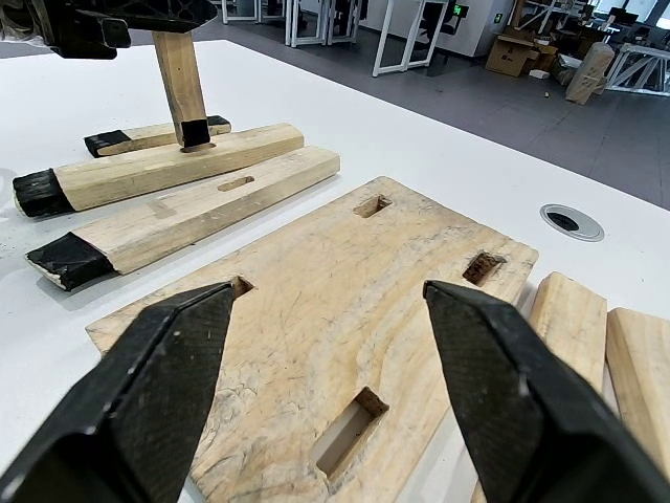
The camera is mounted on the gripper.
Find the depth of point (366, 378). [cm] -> The depth is 14.0 centimetres.
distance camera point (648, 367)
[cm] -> Looks like 17.3 centimetres.
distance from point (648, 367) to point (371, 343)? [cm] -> Looks like 15.8 centimetres.
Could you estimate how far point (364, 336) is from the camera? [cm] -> 15.5 centimetres, roughly.
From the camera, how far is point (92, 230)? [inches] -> Somewhere near 7.7 inches.
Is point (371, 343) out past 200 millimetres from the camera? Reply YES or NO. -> NO.
